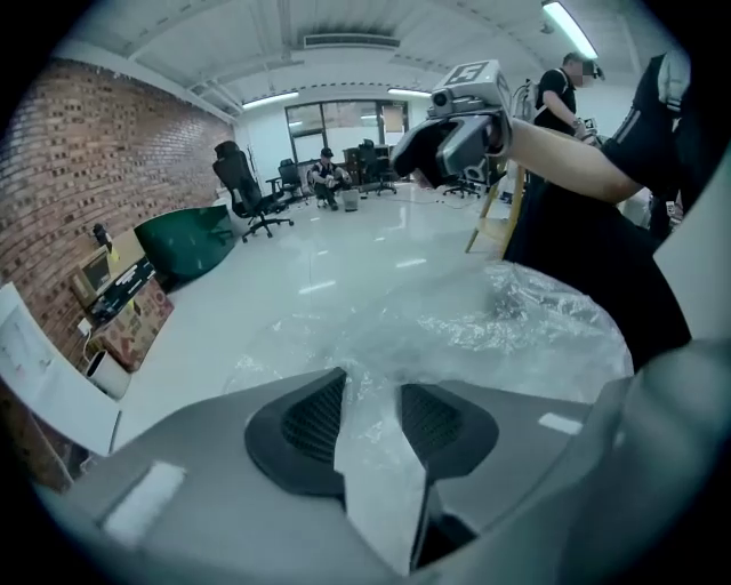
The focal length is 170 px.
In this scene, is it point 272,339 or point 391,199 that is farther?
point 391,199

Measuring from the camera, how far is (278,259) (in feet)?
4.236

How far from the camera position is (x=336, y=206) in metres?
2.544

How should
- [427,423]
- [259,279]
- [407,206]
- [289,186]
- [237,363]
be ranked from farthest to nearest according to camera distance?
[289,186], [407,206], [259,279], [237,363], [427,423]

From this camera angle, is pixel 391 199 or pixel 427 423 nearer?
pixel 427 423

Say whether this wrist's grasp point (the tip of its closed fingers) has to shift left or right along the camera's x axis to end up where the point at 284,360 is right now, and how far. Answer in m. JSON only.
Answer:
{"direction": "left", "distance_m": 0.326}

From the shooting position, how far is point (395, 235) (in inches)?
56.10

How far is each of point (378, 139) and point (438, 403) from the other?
5606mm

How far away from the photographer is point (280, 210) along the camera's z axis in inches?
123.99

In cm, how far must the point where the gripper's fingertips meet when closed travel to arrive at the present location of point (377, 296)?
72.4

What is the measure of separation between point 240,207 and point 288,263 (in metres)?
1.154

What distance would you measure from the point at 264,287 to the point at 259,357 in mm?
536

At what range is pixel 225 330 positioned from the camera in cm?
72.2

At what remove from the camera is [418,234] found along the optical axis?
141.6 cm

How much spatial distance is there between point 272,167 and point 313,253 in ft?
12.806

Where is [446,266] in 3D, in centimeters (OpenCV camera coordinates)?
(46.7, -12.1, 98.7)

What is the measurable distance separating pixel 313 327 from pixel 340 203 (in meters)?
2.653

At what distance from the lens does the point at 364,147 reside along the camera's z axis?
118.93 inches

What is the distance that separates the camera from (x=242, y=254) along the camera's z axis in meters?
1.526

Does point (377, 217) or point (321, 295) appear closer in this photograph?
point (321, 295)

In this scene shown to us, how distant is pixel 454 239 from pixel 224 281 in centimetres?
187.1

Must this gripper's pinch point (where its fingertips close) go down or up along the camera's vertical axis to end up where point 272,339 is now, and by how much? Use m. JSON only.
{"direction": "down", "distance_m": 0.176}

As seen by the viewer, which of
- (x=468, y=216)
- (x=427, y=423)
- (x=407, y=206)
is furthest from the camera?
(x=407, y=206)

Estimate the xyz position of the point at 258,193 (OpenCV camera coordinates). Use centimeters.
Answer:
(-121.7, -103.4, 158.6)

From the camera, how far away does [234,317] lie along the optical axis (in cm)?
80.0

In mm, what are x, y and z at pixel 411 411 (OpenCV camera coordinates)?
(25, 73, 86)

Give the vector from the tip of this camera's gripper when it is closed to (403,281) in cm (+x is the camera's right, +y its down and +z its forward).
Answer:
(18.0, -8.1, 80.1)
